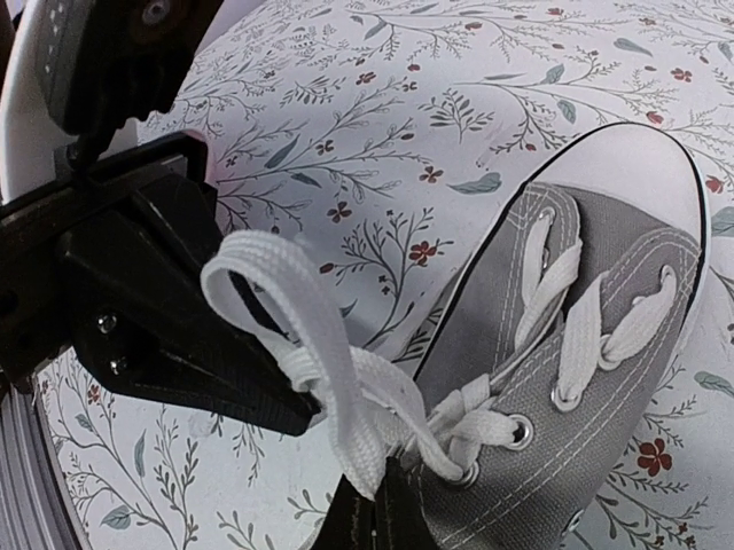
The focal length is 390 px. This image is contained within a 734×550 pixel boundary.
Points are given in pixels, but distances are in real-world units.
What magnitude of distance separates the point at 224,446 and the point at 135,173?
0.13m

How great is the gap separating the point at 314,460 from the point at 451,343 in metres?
0.08

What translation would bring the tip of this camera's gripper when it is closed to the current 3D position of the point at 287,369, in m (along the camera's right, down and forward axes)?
(-0.022, -0.028, 0.002)

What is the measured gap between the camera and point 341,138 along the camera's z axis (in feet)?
0.82

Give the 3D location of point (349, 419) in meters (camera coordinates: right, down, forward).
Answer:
(-0.004, 0.031, 0.077)

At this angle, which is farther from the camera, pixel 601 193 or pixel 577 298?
pixel 601 193

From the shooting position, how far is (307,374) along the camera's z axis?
9.4 cm

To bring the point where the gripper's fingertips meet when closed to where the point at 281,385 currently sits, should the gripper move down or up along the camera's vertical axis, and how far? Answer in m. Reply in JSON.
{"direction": "up", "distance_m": 0.024}

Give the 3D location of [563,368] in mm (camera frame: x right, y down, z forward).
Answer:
(48, 23, 85)

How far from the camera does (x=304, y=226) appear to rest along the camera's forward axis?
221mm

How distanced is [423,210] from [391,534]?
160 millimetres

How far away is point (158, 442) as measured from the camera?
182 millimetres

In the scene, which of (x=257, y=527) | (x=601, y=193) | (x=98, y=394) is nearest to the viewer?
(x=601, y=193)

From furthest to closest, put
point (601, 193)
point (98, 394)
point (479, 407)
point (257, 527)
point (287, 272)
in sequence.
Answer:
point (98, 394) → point (257, 527) → point (601, 193) → point (479, 407) → point (287, 272)

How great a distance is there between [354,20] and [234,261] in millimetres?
389

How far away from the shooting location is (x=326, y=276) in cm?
19.8

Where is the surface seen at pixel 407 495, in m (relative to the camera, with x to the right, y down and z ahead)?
(0.008, 0.046, 0.072)

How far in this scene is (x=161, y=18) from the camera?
61mm

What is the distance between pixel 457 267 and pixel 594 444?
0.11 m

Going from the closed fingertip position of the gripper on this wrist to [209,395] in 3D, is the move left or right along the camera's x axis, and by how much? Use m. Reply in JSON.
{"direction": "left", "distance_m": 0.047}

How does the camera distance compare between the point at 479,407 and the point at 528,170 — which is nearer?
the point at 479,407

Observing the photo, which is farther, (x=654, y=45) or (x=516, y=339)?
(x=654, y=45)

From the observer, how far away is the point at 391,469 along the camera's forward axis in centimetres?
8.3

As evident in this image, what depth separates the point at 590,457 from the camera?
0.08 metres

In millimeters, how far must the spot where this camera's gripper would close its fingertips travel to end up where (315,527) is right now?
71

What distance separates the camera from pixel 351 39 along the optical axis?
0.33 meters

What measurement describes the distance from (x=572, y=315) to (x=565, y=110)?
0.533ft
